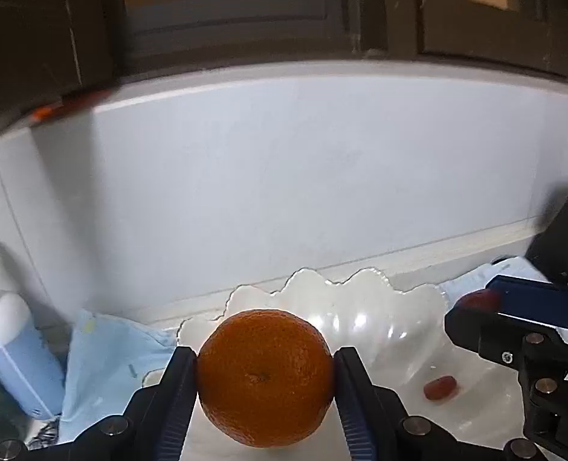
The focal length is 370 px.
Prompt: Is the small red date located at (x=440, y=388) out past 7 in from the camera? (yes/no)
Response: Yes

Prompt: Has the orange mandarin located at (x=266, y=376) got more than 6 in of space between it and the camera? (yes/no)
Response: No

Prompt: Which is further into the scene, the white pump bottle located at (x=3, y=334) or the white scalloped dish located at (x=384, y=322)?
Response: The white scalloped dish is farther.

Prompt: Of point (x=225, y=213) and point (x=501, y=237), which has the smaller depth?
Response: Going with point (x=225, y=213).

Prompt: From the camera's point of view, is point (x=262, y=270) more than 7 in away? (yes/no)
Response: Yes

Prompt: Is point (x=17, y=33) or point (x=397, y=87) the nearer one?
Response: It's point (x=17, y=33).

